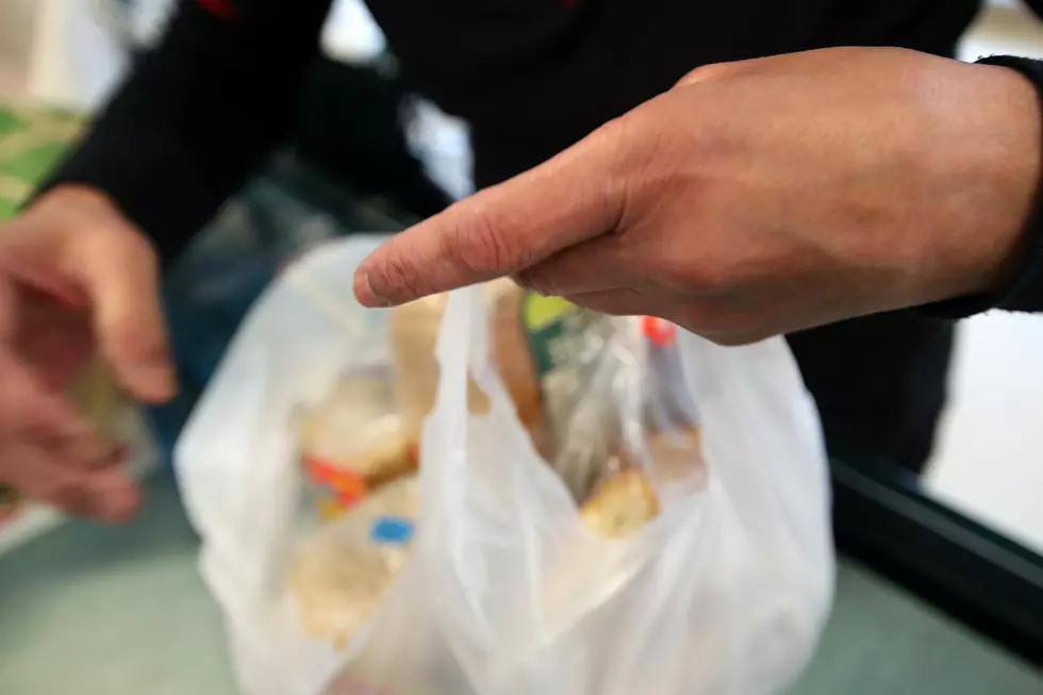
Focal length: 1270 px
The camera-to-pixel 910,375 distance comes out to 29 in.
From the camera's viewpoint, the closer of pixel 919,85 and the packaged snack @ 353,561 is pixel 919,85.
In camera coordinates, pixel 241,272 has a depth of 35 in.
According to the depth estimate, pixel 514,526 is 23 in from the camera.
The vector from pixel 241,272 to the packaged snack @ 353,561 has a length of 12 in.
